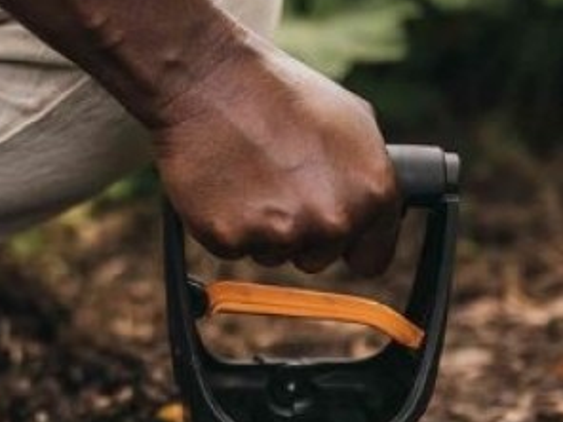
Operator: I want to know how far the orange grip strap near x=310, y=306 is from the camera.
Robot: About 107.4 cm from the camera.
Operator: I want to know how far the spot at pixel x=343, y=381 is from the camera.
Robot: About 117.1 cm from the camera.
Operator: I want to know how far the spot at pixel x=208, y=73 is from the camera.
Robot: About 107.0 cm from the camera.
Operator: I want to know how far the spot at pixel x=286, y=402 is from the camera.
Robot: About 116.4 cm from the camera.
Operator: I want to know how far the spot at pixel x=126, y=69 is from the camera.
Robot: About 107.0 cm from the camera.
